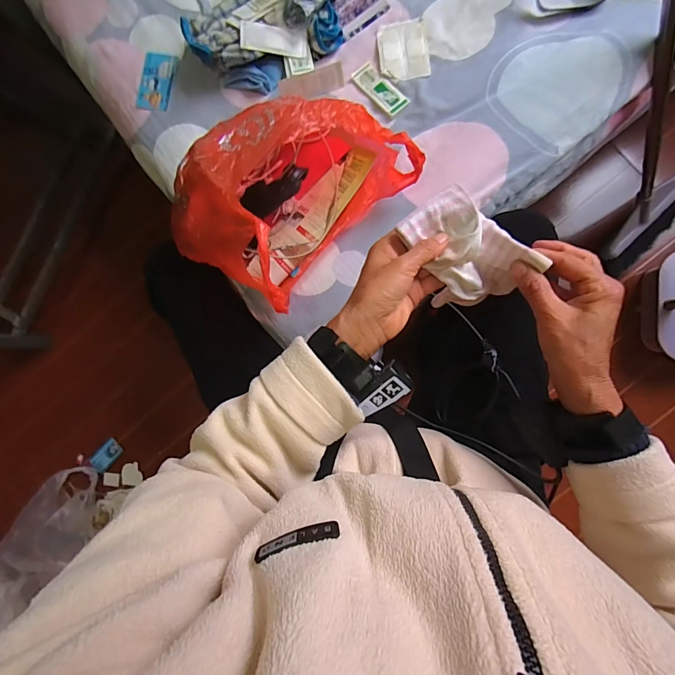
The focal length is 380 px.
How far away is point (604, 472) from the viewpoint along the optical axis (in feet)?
0.99

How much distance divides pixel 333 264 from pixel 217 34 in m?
0.34

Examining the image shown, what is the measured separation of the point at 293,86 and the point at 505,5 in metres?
0.30

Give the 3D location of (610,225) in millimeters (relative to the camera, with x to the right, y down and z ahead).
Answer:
(567, -233, 781)

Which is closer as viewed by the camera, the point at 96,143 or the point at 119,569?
the point at 119,569

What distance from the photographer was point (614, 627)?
6.47 inches

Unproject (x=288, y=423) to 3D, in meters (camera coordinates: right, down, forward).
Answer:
(-0.040, 0.069, 0.303)

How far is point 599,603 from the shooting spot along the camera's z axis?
17.2 cm

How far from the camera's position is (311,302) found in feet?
1.63

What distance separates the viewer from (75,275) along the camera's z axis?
0.92 meters

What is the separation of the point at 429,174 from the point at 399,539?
43.7 centimetres

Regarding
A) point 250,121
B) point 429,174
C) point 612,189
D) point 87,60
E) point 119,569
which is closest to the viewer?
point 119,569

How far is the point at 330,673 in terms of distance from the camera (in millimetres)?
125

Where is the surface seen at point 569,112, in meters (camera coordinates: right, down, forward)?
(0.288, -0.279, 0.466)

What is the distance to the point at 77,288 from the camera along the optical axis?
931mm

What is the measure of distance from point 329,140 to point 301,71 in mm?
116

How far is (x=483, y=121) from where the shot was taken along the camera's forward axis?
1.560ft

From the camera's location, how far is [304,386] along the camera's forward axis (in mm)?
303

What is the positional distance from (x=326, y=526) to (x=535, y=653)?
9.7 cm

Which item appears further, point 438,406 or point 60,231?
point 60,231

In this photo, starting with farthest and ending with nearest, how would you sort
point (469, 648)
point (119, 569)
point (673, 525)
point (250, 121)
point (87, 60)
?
point (87, 60) → point (250, 121) → point (673, 525) → point (119, 569) → point (469, 648)

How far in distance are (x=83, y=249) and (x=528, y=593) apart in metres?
1.08

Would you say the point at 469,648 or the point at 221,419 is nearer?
the point at 469,648
